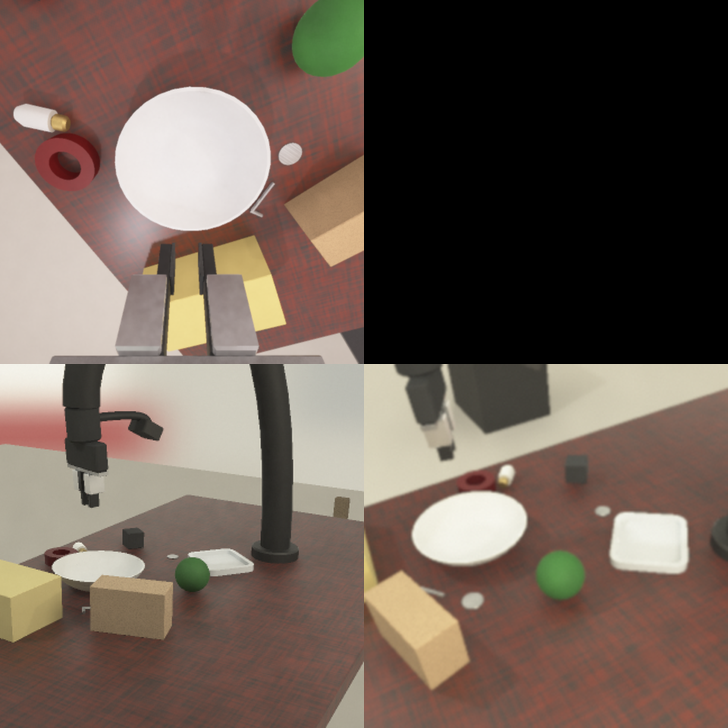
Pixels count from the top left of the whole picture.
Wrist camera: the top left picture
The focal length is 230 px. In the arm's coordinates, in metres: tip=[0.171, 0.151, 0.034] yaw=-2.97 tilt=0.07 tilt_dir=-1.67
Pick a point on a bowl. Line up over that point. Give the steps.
Bowl: pixel (192, 158)
Going straight down, the gripper lands at: (184, 166)
Gap right in the image ≈ 0.010 m
Gap up in the image ≈ 0.008 m
Image right, in the arm's axes = (cos(yaw), sin(yaw)) = (cos(-2.97), sin(-2.97)) = (-0.985, -0.171)
Image up, in the arm's axes = (-sin(yaw), cos(yaw)) = (0.171, -0.985)
Move = gap right × image right + gap up × image up = 0.010 × (-0.985, -0.171) + 0.008 × (0.171, -0.985) = (-0.008, -0.010) m
Target = tip + move = (0.171, 0.151) + (-0.008, -0.010) = (0.163, 0.141) m
Length of the move = √((-0.008)² + (-0.010)²) = 0.013 m
Lined up before moving (within 0.02 m)? 0.013 < 0.02, so yes
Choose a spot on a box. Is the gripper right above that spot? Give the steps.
Box: pixel (227, 262)
Going straight down, the gripper lands at: (184, 166)
Gap right in the image ≈ 0.053 m
Gap up in the image ≈ -0.119 m
Image right, in the arm's axes = (cos(yaw), sin(yaw)) = (cos(-2.97), sin(-2.97)) = (-0.985, -0.171)
Image up, in the arm's axes = (-sin(yaw), cos(yaw)) = (0.171, -0.985)
Move = gap right × image right + gap up × image up = 0.053 × (-0.985, -0.171) + (-0.119) × (0.171, -0.985) = (-0.073, 0.108) m
Target = tip + move = (0.171, 0.151) + (-0.073, 0.108) = (0.098, 0.259) m
Length of the move = √((-0.073)² + 0.108²) = 0.130 m
Lined up (within 0.02 m)? 0.130 ≥ 0.02, so no
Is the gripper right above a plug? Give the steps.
Plug: pixel (41, 118)
Going straight down, the gripper lands at: (184, 166)
Gap right in the image ≈ -0.132 m
Gap up in the image ≈ 0.057 m
Image right, in the arm's axes = (cos(yaw), sin(yaw)) = (cos(-2.97), sin(-2.97)) = (-0.985, -0.171)
Image up, in the arm's axes = (-sin(yaw), cos(yaw)) = (0.171, -0.985)
Move = gap right × image right + gap up × image up = -0.132 × (-0.985, -0.171) + 0.057 × (0.171, -0.985) = (0.140, -0.034) m
Target = tip + move = (0.171, 0.151) + (0.140, -0.034) = (0.311, 0.117) m
Length of the move = √(0.140² + (-0.034)²) = 0.144 m
Lined up (within 0.02 m)? 0.144 ≥ 0.02, so no
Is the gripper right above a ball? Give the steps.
Ball: pixel (334, 35)
Going straight down, the gripper lands at: (184, 166)
Gap right in the image ≈ 0.105 m
Gap up in the image ≈ 0.118 m
Image right, in the arm's axes = (cos(yaw), sin(yaw)) = (cos(-2.97), sin(-2.97)) = (-0.985, -0.171)
Image up, in the arm's axes = (-sin(yaw), cos(yaw)) = (0.171, -0.985)
Move = gap right × image right + gap up × image up = 0.105 × (-0.985, -0.171) + 0.118 × (0.171, -0.985) = (-0.083, -0.134) m
Target = tip + move = (0.171, 0.151) + (-0.083, -0.134) = (0.088, 0.017) m
Length of the move = √((-0.083)² + (-0.134)²) = 0.158 m
Lined up (within 0.02 m)? 0.158 ≥ 0.02, so no
